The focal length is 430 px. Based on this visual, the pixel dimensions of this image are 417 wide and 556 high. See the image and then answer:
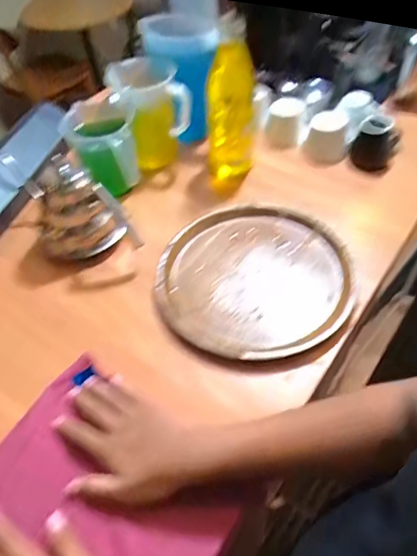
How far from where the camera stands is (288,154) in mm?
845

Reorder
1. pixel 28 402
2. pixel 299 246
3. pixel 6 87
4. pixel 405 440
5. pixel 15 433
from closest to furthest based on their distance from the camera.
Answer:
pixel 405 440 < pixel 15 433 < pixel 28 402 < pixel 299 246 < pixel 6 87

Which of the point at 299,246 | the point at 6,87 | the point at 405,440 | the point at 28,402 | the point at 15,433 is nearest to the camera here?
the point at 405,440

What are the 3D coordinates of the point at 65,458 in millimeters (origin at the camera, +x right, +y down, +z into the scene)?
(-165, 207, 499)

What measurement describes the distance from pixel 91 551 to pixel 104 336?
26.2 centimetres

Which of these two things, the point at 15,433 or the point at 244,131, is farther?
the point at 244,131

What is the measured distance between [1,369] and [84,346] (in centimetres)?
11.7

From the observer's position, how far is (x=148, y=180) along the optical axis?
0.870m

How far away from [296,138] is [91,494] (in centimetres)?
71.0

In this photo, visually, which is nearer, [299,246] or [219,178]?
[299,246]

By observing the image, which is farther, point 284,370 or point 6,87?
point 6,87

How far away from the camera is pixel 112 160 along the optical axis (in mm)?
725

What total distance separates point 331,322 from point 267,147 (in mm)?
408

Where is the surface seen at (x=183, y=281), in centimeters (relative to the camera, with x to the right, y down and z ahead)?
(-3.8, 0.5, 65.9)

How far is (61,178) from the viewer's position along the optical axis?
26.17 inches

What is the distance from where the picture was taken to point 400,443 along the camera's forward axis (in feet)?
1.370

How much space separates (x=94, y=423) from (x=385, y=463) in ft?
1.062

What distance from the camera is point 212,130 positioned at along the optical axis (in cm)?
79.6

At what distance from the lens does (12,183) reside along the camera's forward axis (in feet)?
2.484

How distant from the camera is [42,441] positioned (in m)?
0.514

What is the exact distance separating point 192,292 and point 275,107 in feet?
1.494

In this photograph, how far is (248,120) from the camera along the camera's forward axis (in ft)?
2.481

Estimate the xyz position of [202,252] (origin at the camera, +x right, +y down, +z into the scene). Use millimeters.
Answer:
(-10, -40, 674)
